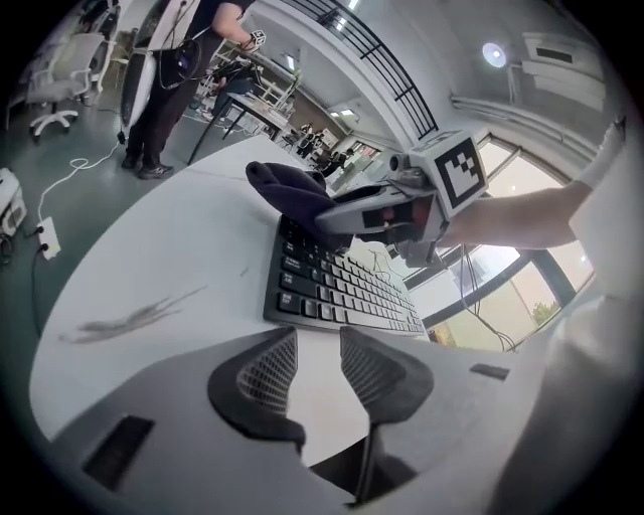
The segment joining the surface at (193,316) and the surface at (451,308) has a length of 2927 mm.
The segment joining the surface at (227,136) and the keyboard seen at (342,288) has a length of 3133 mm.
The segment joining the surface at (264,264) and the surface at (291,260) has a length of 30 mm.
The segment joining the surface at (253,251) and the surface at (226,301) has a length of 56 mm.
From where the picture was taken, the keyboard seen at (342,288) is about 165 mm away.
In this photo, of the surface at (226,301) and the surface at (291,260), the more distant one is the surface at (291,260).
